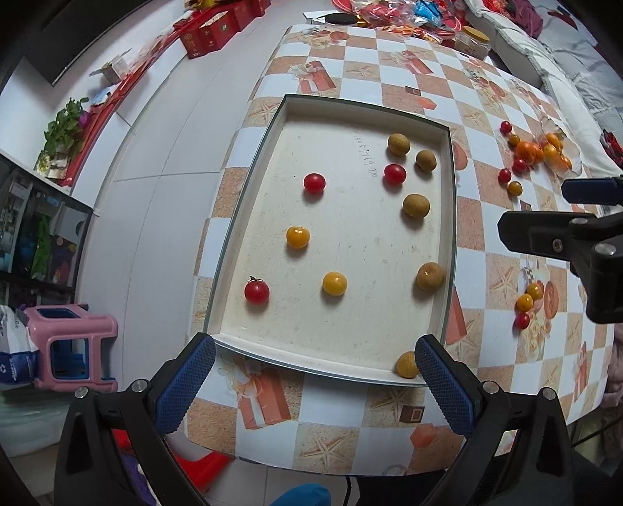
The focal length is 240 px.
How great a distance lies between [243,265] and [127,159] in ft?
4.58

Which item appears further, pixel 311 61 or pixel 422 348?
pixel 311 61

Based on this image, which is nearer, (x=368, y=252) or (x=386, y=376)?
(x=386, y=376)

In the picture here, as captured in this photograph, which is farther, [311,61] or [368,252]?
[311,61]

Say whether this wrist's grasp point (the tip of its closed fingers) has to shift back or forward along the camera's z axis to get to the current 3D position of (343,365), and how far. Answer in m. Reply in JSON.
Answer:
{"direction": "forward", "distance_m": 0.077}

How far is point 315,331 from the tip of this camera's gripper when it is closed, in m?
0.09

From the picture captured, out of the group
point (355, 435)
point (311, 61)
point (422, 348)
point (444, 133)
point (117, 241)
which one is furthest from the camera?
point (117, 241)

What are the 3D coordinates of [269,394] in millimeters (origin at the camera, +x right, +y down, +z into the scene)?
(-43, 126, 207)

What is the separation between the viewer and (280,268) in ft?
0.75

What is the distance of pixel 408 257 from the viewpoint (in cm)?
22.5

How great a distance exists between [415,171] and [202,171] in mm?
949

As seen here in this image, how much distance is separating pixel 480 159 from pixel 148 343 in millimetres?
1155

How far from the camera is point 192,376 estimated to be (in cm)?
8.2

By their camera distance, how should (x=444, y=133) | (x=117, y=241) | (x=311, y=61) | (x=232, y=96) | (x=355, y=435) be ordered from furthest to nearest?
(x=232, y=96), (x=117, y=241), (x=311, y=61), (x=444, y=133), (x=355, y=435)

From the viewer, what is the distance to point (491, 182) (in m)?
0.24

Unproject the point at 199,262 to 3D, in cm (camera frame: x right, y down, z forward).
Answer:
(-12.3, -0.3, 23.8)

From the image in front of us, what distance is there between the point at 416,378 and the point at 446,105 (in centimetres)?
37.8

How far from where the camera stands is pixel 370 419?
196 millimetres

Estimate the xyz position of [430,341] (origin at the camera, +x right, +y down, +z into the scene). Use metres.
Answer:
(0.053, 0.035, 0.097)

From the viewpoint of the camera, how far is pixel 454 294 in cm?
21.9

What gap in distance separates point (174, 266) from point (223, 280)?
783 mm

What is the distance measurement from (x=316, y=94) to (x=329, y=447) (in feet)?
1.43

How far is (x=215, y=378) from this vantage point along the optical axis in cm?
21.1

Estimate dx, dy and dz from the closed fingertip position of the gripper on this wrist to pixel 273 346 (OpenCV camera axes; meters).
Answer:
(-0.037, 0.042, 0.084)

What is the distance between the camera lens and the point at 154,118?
3.369ft

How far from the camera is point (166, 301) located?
812mm

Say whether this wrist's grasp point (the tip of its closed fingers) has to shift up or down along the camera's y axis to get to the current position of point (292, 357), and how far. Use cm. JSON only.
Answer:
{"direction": "down", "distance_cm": 4.8}
